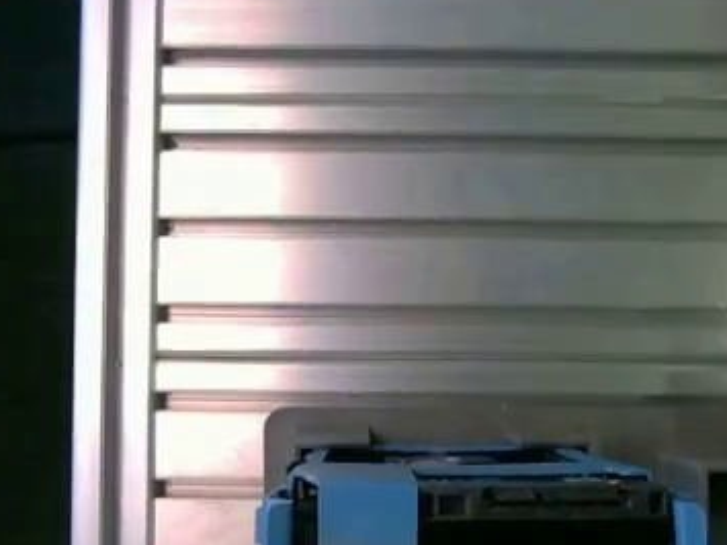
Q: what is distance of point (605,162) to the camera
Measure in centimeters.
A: ~37.8 cm
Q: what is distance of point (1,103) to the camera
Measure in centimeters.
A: ~122.9 cm
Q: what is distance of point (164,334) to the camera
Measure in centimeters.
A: ~37.2 cm
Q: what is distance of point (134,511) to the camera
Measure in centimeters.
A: ~36.0 cm
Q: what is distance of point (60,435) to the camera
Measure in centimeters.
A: ~116.1 cm
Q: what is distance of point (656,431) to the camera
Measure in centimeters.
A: ~36.0 cm
